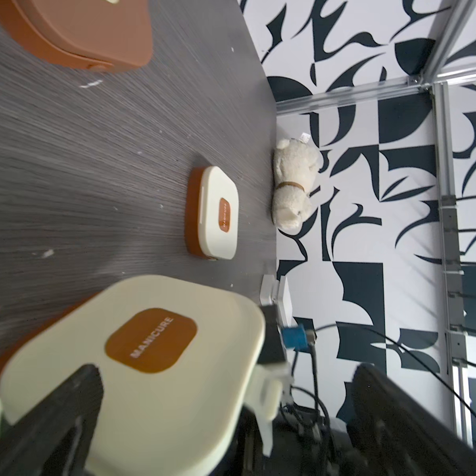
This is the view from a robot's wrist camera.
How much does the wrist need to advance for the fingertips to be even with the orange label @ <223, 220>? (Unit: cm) ~25.6 cm
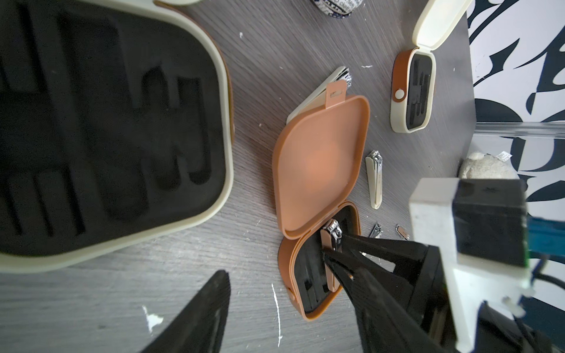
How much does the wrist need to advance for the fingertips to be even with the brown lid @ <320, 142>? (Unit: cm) ~8.5 cm
